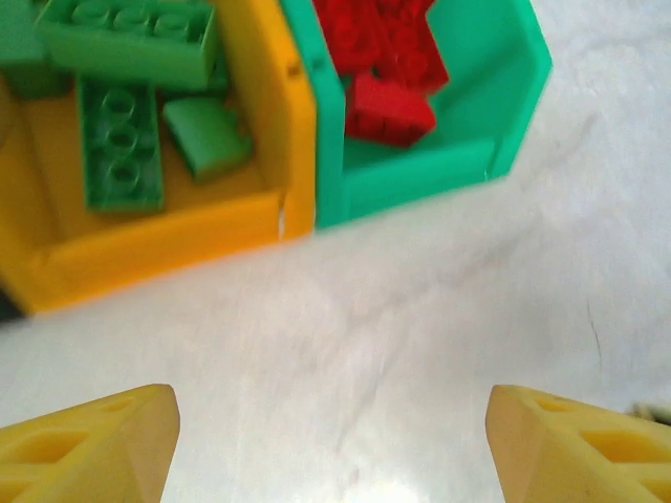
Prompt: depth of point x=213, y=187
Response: The camera is 204 mm from point x=213, y=187.

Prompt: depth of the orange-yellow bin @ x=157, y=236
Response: The camera is 162 mm from the orange-yellow bin @ x=157, y=236.

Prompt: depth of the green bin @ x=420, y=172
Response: The camera is 203 mm from the green bin @ x=420, y=172.

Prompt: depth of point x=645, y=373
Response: The camera is 284 mm from point x=645, y=373.

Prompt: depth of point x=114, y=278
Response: The camera is 165 mm from point x=114, y=278.

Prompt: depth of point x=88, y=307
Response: The camera is 192 mm from point x=88, y=307.

